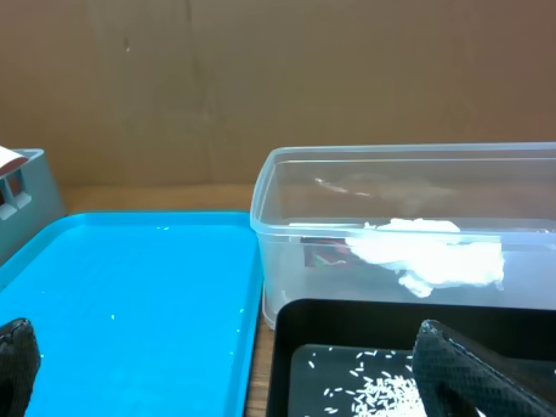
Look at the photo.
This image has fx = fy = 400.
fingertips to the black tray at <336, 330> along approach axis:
17 centimetres
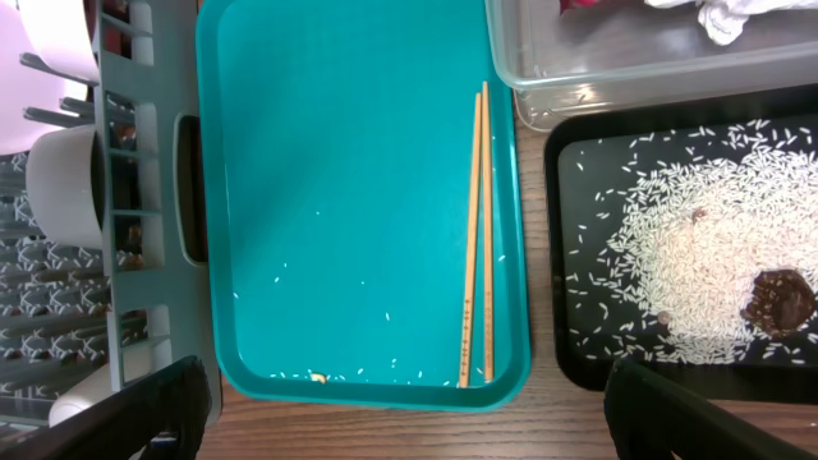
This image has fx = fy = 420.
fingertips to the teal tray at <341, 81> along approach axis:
33 centimetres
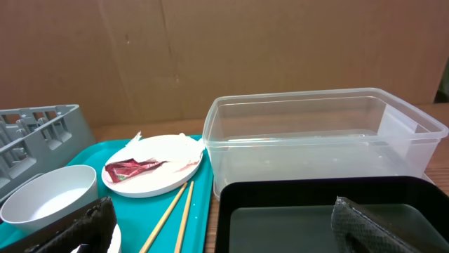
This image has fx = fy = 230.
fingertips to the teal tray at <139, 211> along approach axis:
18 centimetres
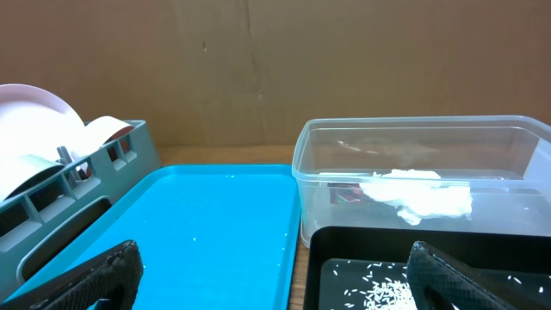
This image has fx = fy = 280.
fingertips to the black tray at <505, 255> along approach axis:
14 centimetres
